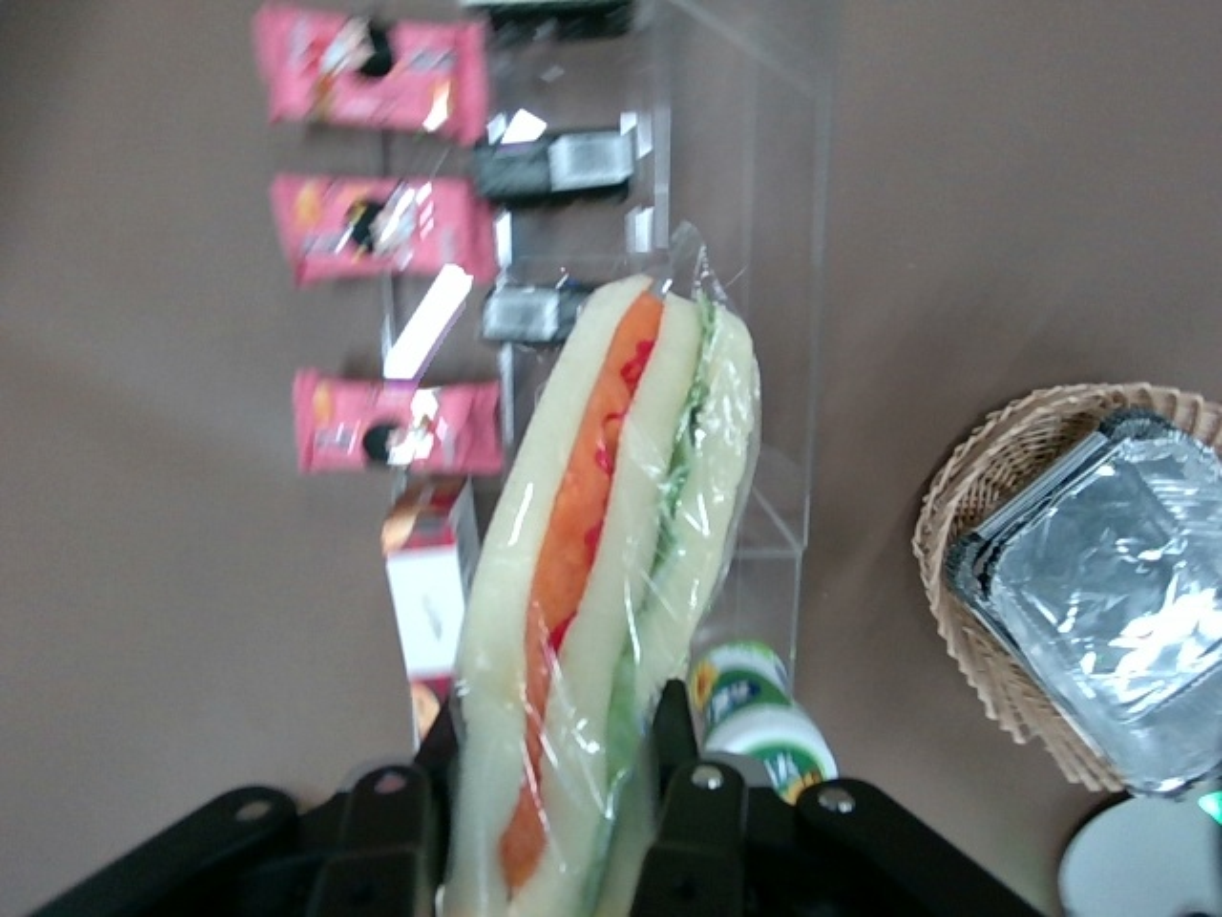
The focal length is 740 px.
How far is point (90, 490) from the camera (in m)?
0.509
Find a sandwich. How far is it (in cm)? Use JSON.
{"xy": [600, 572], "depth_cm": 13.9}
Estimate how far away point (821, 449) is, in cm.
51.0
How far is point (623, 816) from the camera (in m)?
0.124
